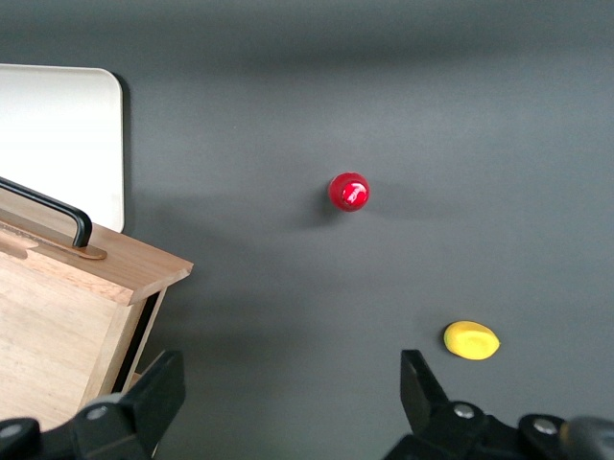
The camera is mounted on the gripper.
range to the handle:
32 centimetres
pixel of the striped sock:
not in frame
